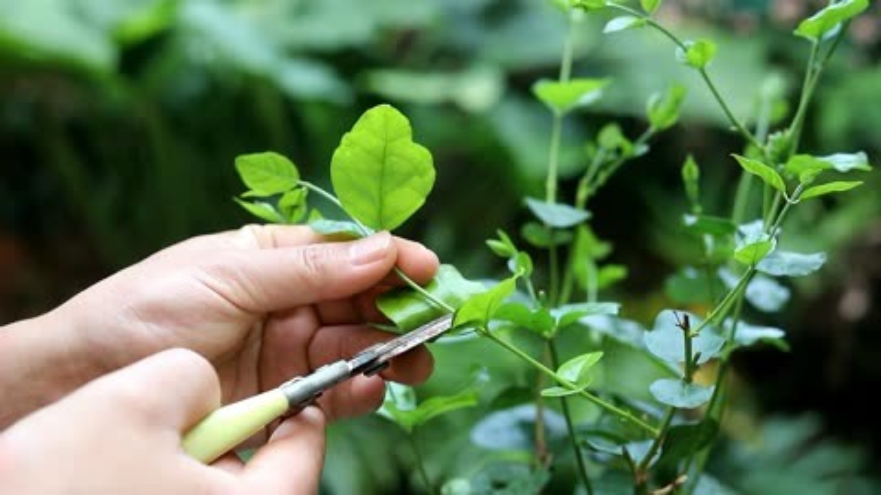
Tell me the distance from the camera to point (125, 422). 508 millimeters
Distance between the pruning shears @ (296, 395) and the green leaf @ (380, 169) please 87 millimeters
Depth estimate for point (96, 422), please. 504 millimeters
Looking at this photo, what's the depth of the green leaf @ (380, 169)? 559 millimeters
Range to the pruning shears @ (296, 395)? 559 millimeters
How far off is the plant stem @ (573, 385) from whoever took this picture? 547 millimeters
